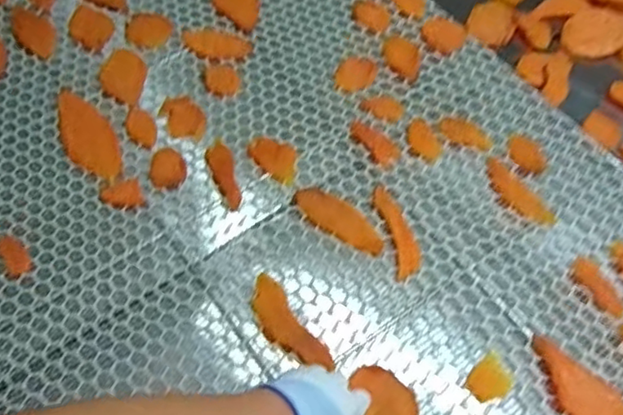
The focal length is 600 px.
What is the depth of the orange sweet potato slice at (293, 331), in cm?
66.6
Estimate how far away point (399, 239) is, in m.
0.702
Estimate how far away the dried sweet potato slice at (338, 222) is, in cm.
71.5
